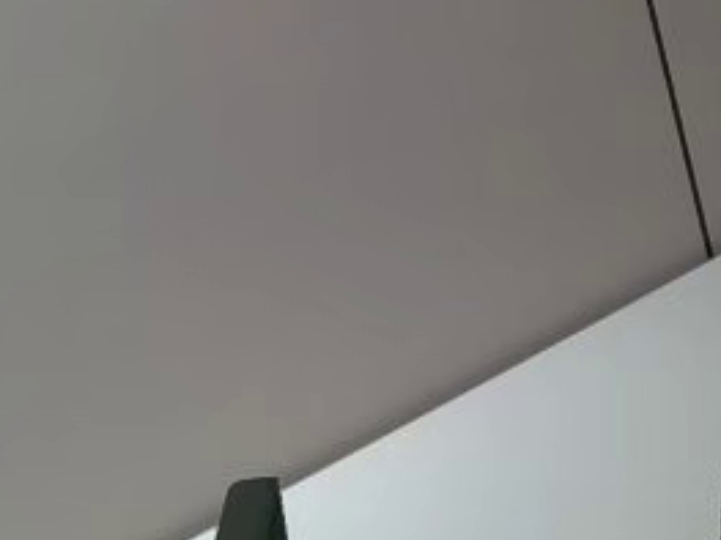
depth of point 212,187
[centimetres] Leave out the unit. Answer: 50.4
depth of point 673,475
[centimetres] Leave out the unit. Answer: 47.1
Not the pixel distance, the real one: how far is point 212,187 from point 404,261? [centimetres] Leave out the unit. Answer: 10.9
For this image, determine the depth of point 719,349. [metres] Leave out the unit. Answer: 0.545
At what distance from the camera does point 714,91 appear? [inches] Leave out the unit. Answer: 23.9
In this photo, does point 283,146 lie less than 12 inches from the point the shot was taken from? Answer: nope
